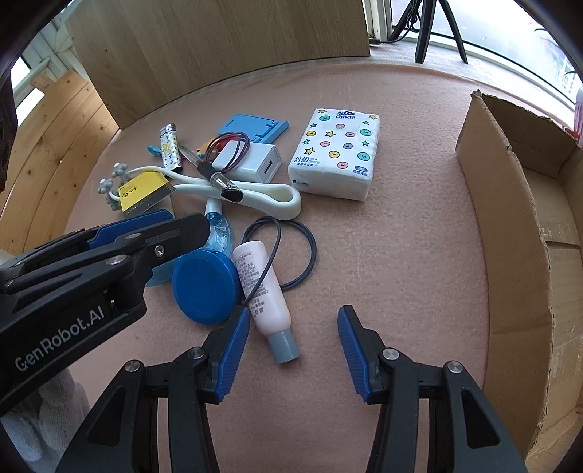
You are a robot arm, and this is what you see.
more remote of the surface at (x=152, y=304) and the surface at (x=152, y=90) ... the surface at (x=152, y=90)
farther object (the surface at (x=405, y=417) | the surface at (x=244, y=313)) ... the surface at (x=244, y=313)
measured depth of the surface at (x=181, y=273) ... 133mm
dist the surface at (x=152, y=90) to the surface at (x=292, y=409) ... 543mm
